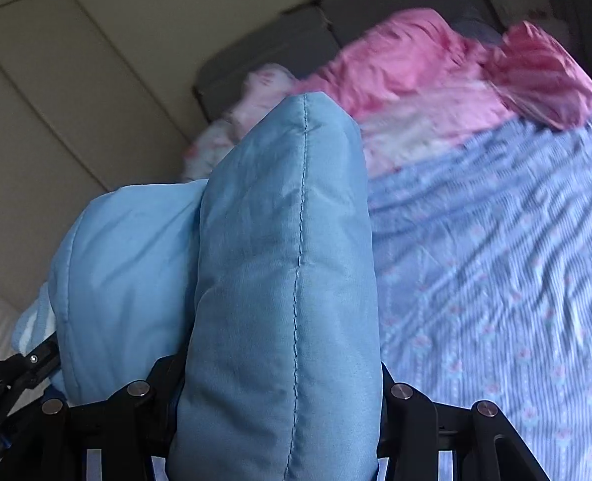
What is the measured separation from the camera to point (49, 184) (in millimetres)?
1147

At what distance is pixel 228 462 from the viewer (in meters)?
0.06

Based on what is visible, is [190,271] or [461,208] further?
[461,208]

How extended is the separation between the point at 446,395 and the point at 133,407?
1.269ft

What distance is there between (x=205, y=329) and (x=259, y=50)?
178.5 centimetres

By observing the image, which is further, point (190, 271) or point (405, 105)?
point (405, 105)

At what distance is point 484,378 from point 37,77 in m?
2.15

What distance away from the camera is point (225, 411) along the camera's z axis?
67 mm

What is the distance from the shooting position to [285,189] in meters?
0.09

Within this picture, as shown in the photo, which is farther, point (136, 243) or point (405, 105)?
point (405, 105)

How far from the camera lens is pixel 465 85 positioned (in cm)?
58.9

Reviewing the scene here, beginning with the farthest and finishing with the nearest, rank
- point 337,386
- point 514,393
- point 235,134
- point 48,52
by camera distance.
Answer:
point 48,52, point 235,134, point 514,393, point 337,386

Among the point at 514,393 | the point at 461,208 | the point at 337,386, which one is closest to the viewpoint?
the point at 337,386

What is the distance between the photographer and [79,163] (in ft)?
4.38

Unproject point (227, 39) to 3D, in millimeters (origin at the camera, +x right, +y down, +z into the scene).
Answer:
(-410, -1308, 1637)

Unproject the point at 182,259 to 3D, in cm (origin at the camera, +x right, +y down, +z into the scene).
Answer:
(-4.7, 0.8, 12.0)

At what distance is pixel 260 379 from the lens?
6.9cm

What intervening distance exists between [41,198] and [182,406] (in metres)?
1.59

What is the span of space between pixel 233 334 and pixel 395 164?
61.0 cm

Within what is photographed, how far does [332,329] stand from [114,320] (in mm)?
95

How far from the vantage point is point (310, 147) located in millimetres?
100

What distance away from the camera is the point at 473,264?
0.42 meters

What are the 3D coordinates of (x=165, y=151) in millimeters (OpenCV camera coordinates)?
(-924, -643, 1986)
